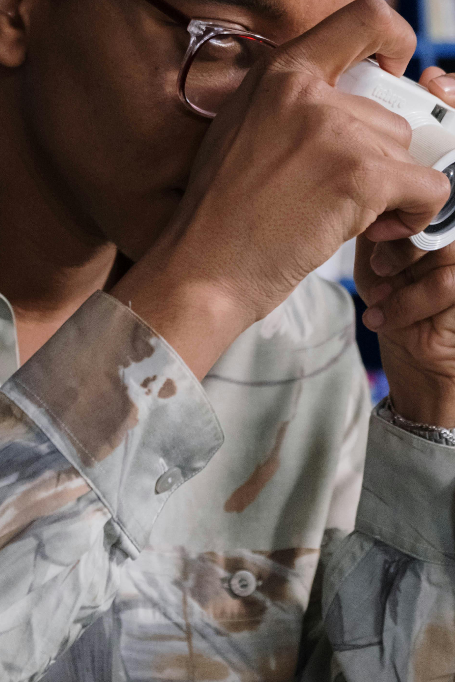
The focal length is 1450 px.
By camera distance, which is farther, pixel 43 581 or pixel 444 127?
pixel 444 127

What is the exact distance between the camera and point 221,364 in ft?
3.70

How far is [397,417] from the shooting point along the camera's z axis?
104cm

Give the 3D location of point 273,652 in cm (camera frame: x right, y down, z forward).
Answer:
(3, 23, 109)

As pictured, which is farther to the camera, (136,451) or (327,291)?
(327,291)

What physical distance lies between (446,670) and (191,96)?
16.9 inches

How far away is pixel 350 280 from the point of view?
3.36 metres

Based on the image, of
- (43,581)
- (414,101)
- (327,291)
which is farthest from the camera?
(327,291)

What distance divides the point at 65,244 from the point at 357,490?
0.99 feet

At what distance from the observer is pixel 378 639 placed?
1030 millimetres

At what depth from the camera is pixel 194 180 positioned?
810 millimetres

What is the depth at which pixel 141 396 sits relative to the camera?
74 cm

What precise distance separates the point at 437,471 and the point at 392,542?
2.7 inches

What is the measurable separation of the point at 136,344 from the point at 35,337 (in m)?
0.41

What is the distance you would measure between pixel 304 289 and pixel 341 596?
0.27m

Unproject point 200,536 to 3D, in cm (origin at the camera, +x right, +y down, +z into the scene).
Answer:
(-2, 14, 109)

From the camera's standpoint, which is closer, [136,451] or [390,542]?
[136,451]

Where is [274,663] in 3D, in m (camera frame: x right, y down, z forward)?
(0.03, 0.23, 1.09)

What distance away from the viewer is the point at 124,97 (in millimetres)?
984

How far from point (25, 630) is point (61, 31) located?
0.47m

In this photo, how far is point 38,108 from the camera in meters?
1.05

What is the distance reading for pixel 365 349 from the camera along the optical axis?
3149mm

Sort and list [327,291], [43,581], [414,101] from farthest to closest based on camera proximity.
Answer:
1. [327,291]
2. [414,101]
3. [43,581]
